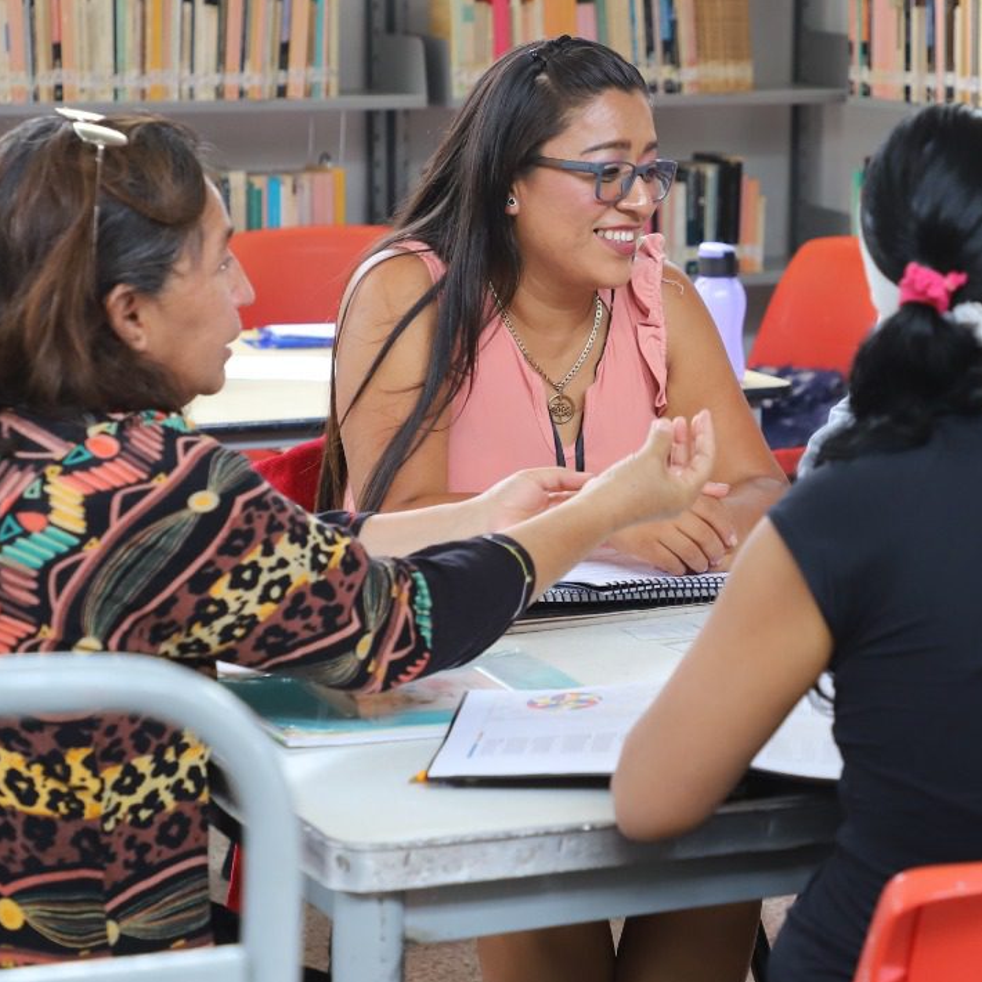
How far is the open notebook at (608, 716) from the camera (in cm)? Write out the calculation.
Edge pixels: (446, 732), (832, 732)
Actual size ≈ 27.7 cm
Size in the image = 832 - 446 = 386 px
Focal length ≈ 2390 px
Distance from the camera = focal length · actual size / size in the image = 2390 · 27.7 / 386 = 171.5 cm
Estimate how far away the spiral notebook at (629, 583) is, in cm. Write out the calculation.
Edge pixels: (539, 595), (722, 586)
Actual size ≈ 16.9 cm
Size in the image = √((722 - 539)² + (595 - 586)²) = 183 px
Distance from the camera = focal length · actual size / size in the image = 2390 · 16.9 / 183 = 220.7 cm
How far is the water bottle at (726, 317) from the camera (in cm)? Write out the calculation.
Edge pixels: (709, 241), (741, 380)
Actual size ≈ 20.7 cm
Size in the image = √((741 - 709)² + (380 - 241)²) = 143 px
Distance from the camera = focal length · actual size / size in the image = 2390 · 20.7 / 143 = 346.0 cm
